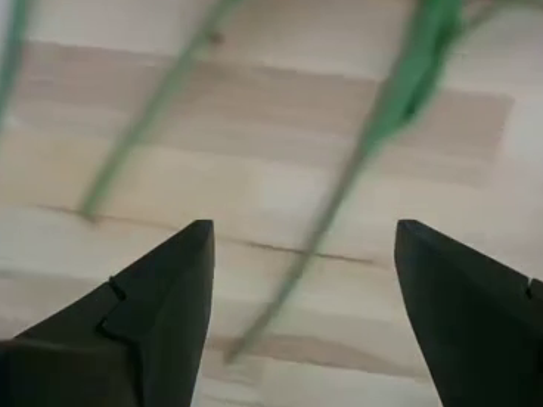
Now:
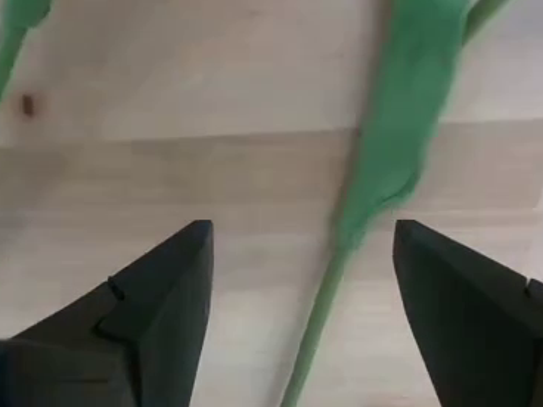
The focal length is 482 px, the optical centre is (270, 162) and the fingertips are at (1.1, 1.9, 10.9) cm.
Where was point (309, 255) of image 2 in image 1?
[342, 152]
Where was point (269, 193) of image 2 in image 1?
[326, 109]
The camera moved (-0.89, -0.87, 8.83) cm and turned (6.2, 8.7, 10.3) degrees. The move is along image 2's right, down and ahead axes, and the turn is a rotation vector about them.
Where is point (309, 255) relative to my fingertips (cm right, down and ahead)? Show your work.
Match in image 1: (342, 152)
Lens distortion: small
Corrected for the turn = (342, 152) rotated by (-6.2, -8.7, -10.3) degrees = (270, 198)
Shift in y = 198 - 255 = -57 px
Pixels from centre = 198 - 162 = 36 px
Depth = (focal length · move down - pixels from centre · move ahead) / shift = (482 · (-0.87) - 36 · 8.83) / (-57) = (-419.34 - 317.88) / (-57) = -737.22 / (-57) = 12.9 cm
Right of the camera = (x - centre x) · depth / focal length = (309 - 270) · 12.9 / 482 = 1.0 cm
Down from the camera = (y - centre y) · depth / focal length = (255 - 162) · 12.9 / 482 = 2.5 cm
From the fingertips = (right, down, depth) - fingertips = (1.0, 2.5, 12.9) - (1.1, 1.9, 10.9) = (-0.1, 0.6, 2.0) cm
Between the fingers? no
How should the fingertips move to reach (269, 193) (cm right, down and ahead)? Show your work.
Match in image 1: (326, 109)
Lens distortion: small
Corrected for the turn = (326, 109) rotated by (-6.2, -8.7, -10.3) degrees = (247, 159)
Shift in y = 159 - 193 = -34 px
Pixels from centre = 159 - 162 = -3 px
Depth = (focal length · move down - pixels from centre · move ahead) / shift = (482 · (-0.87) - (-3) · 8.83) / (-34) = (-419.34 - (-26.49)) / (-34) = -392.85 / (-34) = 11.6 cm
Right of the camera = (x - centre x) · depth / focal length = (269 - 270) · 11.6 / 482 = 0.0 cm
Down from the camera = (y - centre y) · depth / focal length = (193 - 162) · 11.6 / 482 = 0.7 cm
From the fingertips = (right, down, depth) - fingertips = (0.0, 0.7, 11.6) - (1.1, 1.9, 10.9) = (-1.1, -1.2, 0.7) cm
Between the fingers? maybe
